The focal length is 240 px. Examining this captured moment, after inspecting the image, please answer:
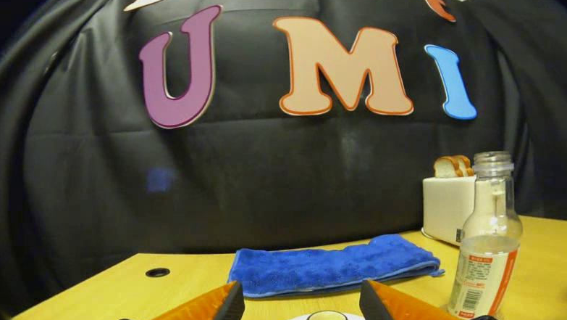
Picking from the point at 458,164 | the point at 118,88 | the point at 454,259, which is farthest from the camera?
the point at 118,88

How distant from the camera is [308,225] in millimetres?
506

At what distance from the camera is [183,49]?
46.6 centimetres

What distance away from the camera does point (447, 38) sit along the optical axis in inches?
21.73

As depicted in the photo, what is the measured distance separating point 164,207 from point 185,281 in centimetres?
22.3

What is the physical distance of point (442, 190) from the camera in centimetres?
40.8

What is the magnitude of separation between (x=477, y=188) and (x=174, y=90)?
56.4 cm

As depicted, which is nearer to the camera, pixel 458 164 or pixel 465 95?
pixel 458 164

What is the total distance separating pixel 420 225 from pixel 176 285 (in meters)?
0.591

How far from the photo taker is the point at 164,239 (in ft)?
1.624

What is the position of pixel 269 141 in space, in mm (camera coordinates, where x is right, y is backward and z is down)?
(-31, -493, -44)

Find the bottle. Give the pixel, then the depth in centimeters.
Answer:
[486,244], 12.0 centimeters

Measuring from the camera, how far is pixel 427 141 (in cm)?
50.9

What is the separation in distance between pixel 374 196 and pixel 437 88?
1.295ft

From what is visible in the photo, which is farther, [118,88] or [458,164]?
[118,88]

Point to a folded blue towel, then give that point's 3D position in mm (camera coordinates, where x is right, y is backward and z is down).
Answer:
[333,265], at (72, -300, 174)

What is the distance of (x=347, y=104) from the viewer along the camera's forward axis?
49.1 centimetres

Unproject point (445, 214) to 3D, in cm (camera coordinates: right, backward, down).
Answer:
(34.1, -38.8, 12.0)

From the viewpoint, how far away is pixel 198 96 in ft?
1.438
